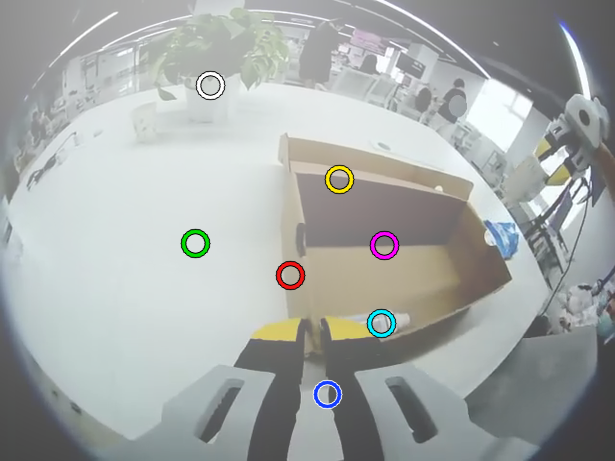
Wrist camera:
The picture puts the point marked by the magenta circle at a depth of 275 millimetres.
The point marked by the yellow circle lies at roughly 200 millimetres from the camera.
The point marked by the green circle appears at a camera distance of 211 millimetres.
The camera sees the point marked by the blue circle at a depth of 145 millimetres.
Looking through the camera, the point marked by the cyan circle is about 173 millimetres away.
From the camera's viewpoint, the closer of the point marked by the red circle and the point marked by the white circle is the point marked by the red circle.
